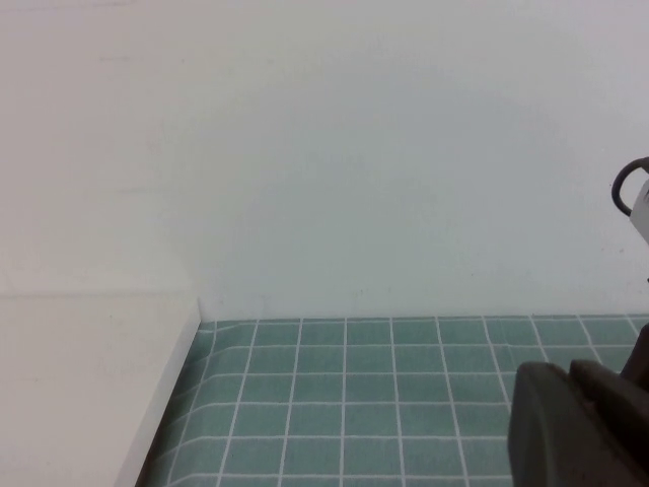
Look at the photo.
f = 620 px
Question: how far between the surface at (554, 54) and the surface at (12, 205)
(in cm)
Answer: About 56.7 centimetres apart.

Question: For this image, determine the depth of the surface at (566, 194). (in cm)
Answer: 63.0 centimetres from the camera.

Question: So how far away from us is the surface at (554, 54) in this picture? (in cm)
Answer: Around 56.2 centimetres.

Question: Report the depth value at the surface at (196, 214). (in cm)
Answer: Looks like 66.4 centimetres.

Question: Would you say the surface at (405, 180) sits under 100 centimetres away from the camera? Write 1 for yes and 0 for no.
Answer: 1

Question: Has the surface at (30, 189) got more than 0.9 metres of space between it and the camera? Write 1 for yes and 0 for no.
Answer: 0

